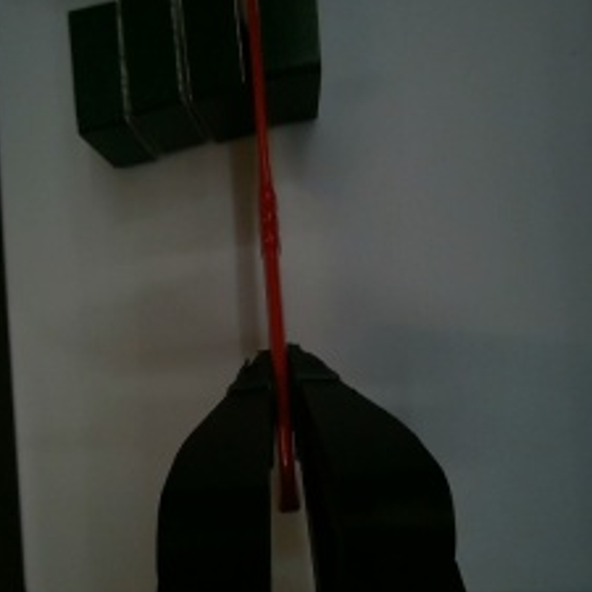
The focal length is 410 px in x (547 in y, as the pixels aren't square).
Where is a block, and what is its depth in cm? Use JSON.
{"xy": [151, 40], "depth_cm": 14.8}
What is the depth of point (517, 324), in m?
0.166
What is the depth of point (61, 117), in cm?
20.0
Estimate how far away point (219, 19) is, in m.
0.144
